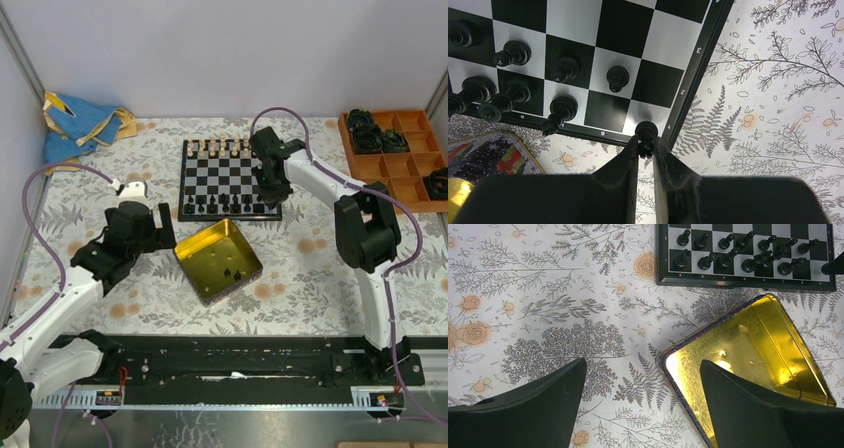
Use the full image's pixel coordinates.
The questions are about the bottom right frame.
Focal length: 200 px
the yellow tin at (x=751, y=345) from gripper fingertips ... 0.214 meters
